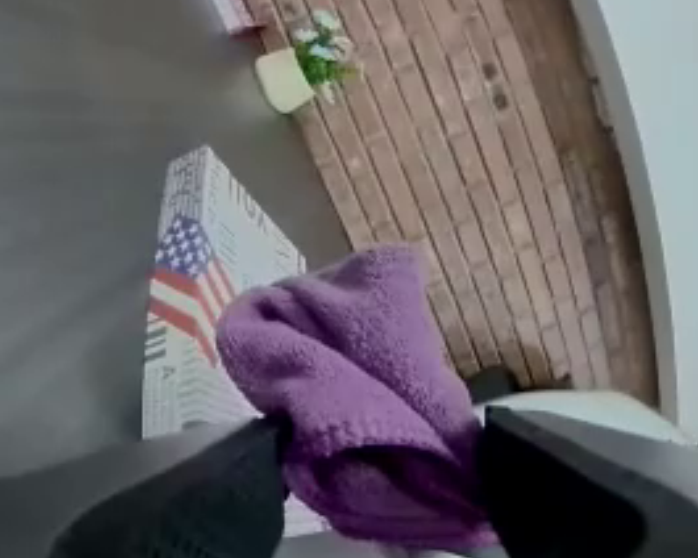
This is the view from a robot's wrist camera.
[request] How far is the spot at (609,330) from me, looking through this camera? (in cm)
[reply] 98
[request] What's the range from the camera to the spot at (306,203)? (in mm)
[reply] 656
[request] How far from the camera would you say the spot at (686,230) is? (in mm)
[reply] 728
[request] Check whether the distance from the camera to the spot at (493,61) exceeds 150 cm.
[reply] no
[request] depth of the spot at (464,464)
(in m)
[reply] 0.09
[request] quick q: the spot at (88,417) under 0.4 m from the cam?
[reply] yes
